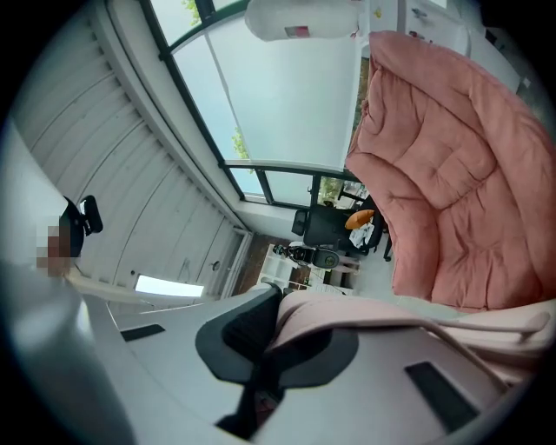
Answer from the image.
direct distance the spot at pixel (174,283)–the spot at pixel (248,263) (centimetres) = 200.4
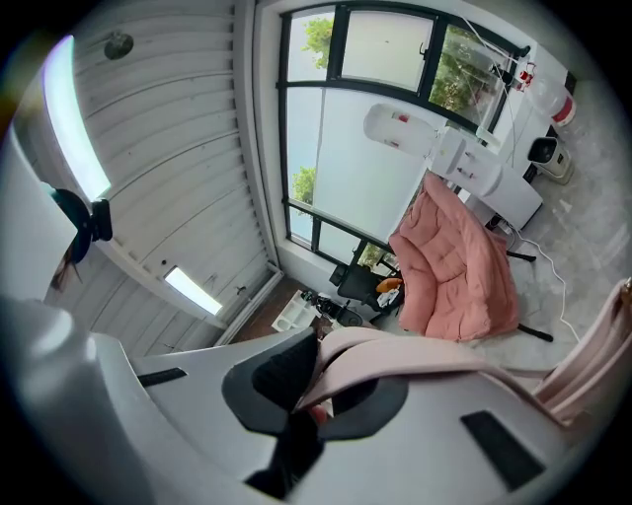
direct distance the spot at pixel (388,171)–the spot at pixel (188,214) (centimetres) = 244.8
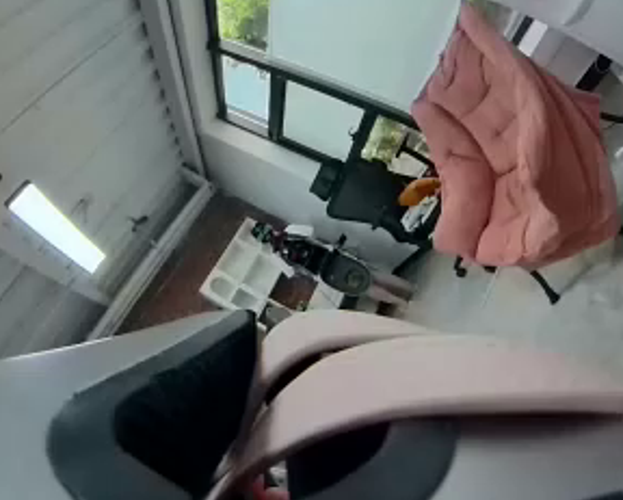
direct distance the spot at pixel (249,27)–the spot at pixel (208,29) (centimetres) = 43.1
